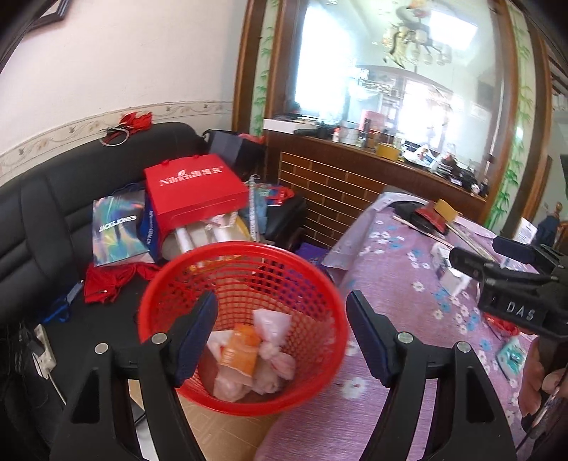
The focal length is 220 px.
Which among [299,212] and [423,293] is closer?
[423,293]

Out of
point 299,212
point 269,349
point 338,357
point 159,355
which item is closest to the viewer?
point 159,355

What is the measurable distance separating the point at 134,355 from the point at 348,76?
1323 millimetres

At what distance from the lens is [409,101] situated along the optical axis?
795 mm

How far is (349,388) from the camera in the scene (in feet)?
0.526

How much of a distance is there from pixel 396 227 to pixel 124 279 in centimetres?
83.0

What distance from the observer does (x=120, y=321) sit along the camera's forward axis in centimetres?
48.7

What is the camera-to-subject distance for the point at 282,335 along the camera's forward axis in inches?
10.38

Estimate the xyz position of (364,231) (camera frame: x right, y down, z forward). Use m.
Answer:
(0.224, -0.013, 0.575)

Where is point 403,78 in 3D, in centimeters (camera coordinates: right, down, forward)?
(59.7, -78.4, 74.8)

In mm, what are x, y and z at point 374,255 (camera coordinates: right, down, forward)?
(157, 34, 351)

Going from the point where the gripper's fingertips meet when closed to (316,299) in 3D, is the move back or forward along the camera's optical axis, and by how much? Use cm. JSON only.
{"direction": "forward", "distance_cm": 11.7}

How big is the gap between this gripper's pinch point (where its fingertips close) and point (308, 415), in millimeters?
123

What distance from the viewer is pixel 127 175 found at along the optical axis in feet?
2.404

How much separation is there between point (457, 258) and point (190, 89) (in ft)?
4.892

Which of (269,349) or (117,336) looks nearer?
(269,349)

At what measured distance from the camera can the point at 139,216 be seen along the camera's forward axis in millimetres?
649

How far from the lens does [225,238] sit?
2.349 feet

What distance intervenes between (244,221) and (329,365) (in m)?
0.753

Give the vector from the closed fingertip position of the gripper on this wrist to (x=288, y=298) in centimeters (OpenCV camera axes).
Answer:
(0.8, 4.7, 15.1)

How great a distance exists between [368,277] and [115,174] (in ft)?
3.155

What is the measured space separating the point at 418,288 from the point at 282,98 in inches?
47.58

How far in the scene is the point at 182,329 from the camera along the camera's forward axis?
0.077m

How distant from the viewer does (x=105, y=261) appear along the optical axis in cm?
55.9

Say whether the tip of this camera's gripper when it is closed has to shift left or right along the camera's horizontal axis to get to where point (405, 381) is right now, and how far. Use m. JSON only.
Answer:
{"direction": "right", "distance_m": 0.039}

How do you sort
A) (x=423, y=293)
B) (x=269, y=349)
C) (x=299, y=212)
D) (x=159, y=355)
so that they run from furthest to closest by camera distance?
(x=299, y=212), (x=423, y=293), (x=269, y=349), (x=159, y=355)

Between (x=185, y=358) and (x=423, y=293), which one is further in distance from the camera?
(x=423, y=293)
